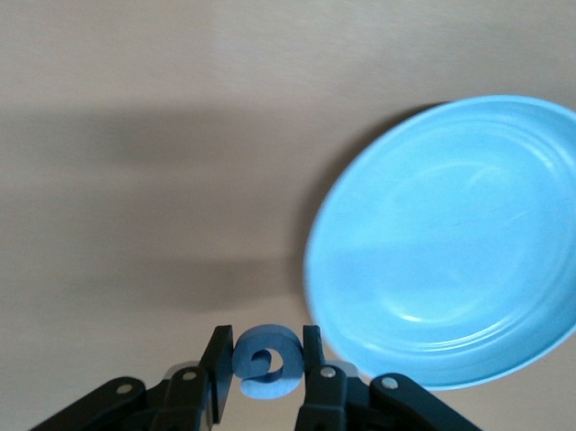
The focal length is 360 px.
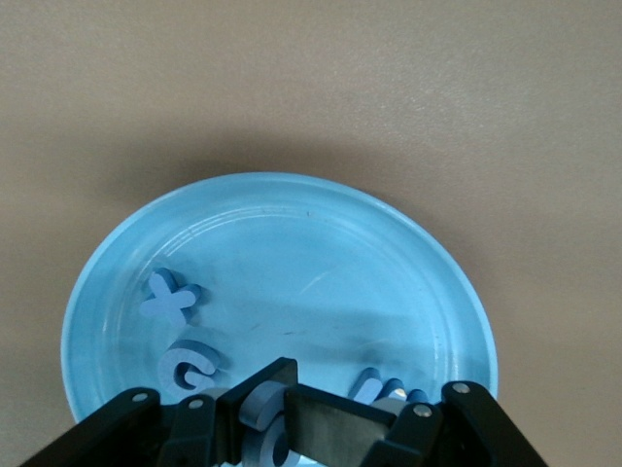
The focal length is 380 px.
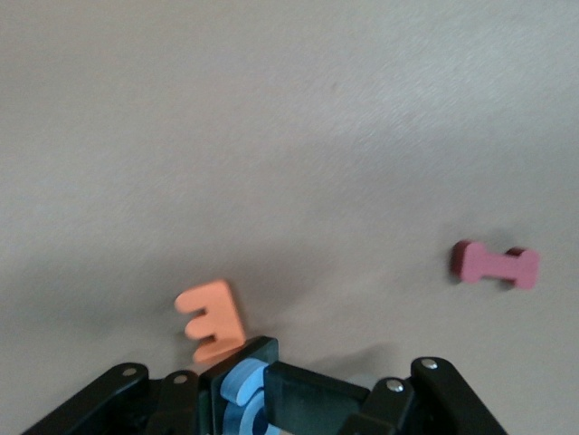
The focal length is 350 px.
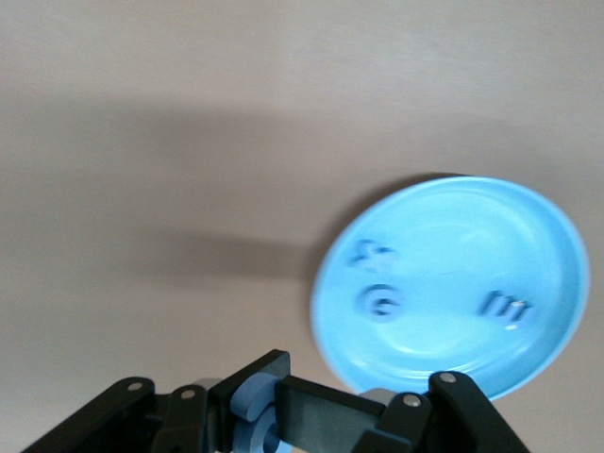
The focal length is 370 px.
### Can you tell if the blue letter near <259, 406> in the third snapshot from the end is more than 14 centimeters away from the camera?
no

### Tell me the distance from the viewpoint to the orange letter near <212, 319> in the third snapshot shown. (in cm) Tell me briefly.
Estimated at 14.1 centimeters.

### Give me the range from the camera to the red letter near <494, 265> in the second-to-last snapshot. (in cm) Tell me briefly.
That's 14.4 centimeters.

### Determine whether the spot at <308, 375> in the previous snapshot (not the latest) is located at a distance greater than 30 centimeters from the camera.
no

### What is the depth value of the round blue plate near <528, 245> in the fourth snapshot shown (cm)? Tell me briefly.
26.8 centimeters or so.

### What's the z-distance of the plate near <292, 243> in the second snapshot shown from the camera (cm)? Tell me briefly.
Somewhere near 17.2 centimeters.

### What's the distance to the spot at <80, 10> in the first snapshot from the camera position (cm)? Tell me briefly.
Roughly 17.5 centimeters.

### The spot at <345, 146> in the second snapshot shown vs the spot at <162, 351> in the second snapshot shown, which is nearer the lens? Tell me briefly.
The spot at <345, 146> in the second snapshot shown.

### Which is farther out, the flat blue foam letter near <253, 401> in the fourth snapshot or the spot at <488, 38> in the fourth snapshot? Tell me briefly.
The more distant is the spot at <488, 38> in the fourth snapshot.

